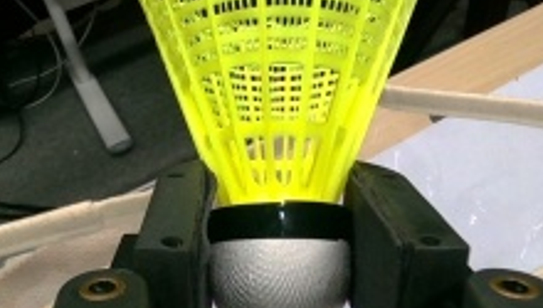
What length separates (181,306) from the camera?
75 millimetres

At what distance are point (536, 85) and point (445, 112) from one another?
35.3 cm

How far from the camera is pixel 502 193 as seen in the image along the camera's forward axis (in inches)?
16.99

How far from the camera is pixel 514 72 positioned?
569 mm

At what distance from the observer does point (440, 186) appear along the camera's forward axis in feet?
1.445

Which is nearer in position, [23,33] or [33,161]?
[33,161]

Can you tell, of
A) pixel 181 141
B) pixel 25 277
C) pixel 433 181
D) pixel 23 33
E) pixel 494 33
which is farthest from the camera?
pixel 23 33

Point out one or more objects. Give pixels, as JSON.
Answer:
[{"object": "shuttlecock", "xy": [280, 60]}]

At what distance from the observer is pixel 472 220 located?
414 millimetres

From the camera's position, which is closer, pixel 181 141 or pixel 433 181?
pixel 433 181

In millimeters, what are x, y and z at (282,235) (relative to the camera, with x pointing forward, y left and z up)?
(94, -2, -14)

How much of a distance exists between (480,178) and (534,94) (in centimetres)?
12.1

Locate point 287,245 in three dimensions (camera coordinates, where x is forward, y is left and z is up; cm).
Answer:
(9.3, -0.3, -1.6)

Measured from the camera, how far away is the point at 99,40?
1911mm

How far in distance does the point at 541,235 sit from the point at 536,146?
0.095 metres

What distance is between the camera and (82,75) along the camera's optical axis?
1.662 metres

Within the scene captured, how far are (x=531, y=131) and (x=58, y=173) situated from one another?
1.278 meters

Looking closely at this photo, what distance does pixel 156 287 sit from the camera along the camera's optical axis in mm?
75
